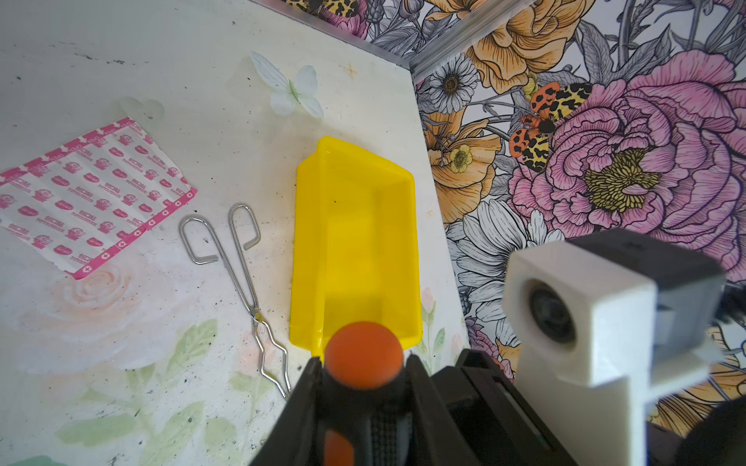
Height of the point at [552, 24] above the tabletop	26.2 cm
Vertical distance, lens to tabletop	31.5 cm
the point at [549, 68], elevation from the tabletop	24.3 cm
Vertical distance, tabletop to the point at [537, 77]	22.3 cm
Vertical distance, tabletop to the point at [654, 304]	31.3 cm
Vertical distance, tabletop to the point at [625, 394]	30.3 cm
